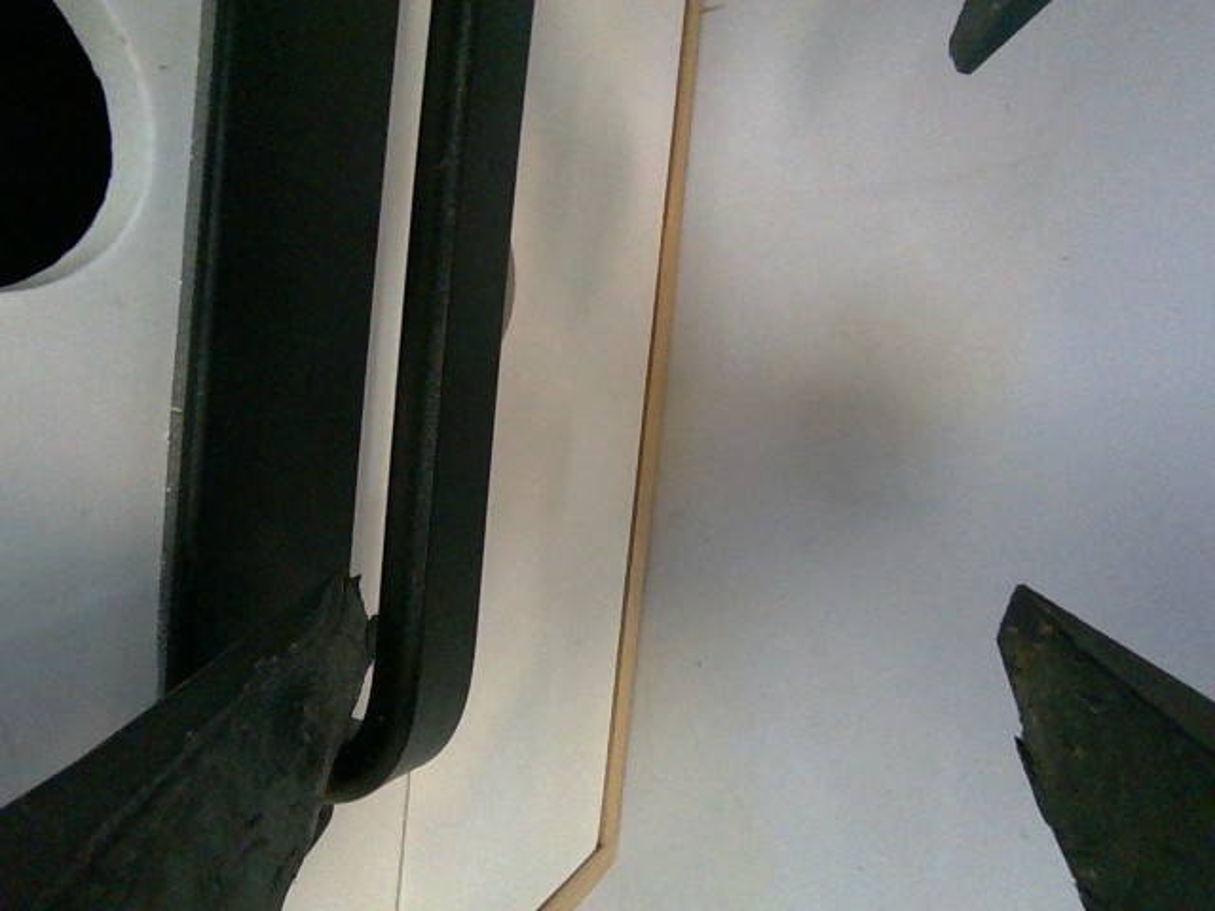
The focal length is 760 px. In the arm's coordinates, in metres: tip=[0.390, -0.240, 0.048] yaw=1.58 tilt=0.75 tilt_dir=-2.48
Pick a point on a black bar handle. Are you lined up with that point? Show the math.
Black bar handle: pixel (447, 380)
Going straight down, the gripper lands at: (868, 555)
Gap right in the image ≈ -0.020 m
Gap up in the image ≈ 0.027 m
Image right, in the arm's axes = (cos(yaw), sin(yaw)) = (cos(1.58), sin(1.58)) = (-0.009, 1.000)
Image up, in the arm's axes = (-sin(yaw), cos(yaw)) = (-1.000, -0.009)
Move = gap right × image right + gap up × image up = -0.020 × (-0.009, 1.000) + 0.027 × (-1.000, -0.009) = (-0.027, -0.020) m
New position = tip + move = (0.390, -0.240) + (-0.027, -0.020) = (0.363, -0.260) m
Distance to move = √((-0.027)² + (-0.020)²) = 0.034 m
Lined up (within 0.02 m)? 0.034 ≥ 0.02, so no
